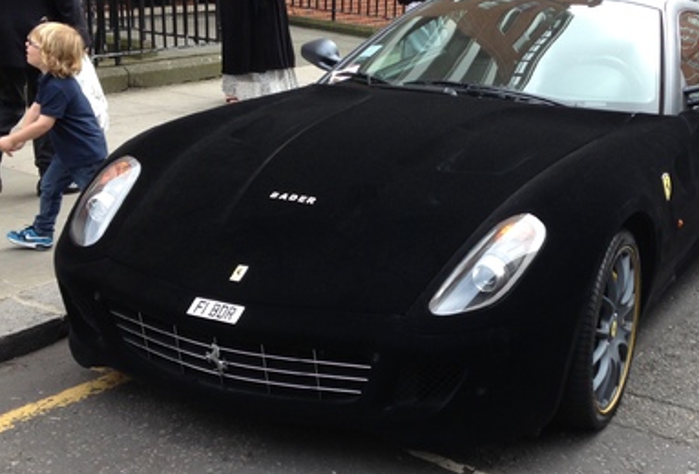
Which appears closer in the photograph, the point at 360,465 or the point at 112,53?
the point at 360,465

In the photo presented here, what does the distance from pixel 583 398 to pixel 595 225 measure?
586 mm

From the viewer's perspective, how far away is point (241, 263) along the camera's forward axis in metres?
3.16

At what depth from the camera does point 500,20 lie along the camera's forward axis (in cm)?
462

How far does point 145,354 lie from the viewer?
337cm

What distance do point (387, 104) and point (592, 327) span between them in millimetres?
1450

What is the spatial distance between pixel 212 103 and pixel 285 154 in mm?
5130

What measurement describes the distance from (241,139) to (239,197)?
0.49 meters

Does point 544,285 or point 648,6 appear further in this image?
point 648,6

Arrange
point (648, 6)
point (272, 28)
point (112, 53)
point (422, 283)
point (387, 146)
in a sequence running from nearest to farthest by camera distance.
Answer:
point (422, 283), point (387, 146), point (648, 6), point (272, 28), point (112, 53)

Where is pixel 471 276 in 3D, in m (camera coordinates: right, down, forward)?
(0.38, 0.12, 2.97)

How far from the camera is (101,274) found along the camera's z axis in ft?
11.1

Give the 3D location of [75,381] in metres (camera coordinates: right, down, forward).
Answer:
(-1.06, 0.56, 3.91)

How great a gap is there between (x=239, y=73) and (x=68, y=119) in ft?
9.27

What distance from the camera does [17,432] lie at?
3527mm

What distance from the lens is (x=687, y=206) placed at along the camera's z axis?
158 inches

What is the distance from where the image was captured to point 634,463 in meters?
3.28

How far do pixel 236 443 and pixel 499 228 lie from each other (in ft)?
3.84

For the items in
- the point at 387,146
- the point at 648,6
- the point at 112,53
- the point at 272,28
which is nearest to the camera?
the point at 387,146

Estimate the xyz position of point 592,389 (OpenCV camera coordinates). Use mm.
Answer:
(824, 517, 3265)

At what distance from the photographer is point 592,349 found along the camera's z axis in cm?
319

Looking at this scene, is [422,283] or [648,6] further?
[648,6]

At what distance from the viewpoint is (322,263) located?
309 centimetres
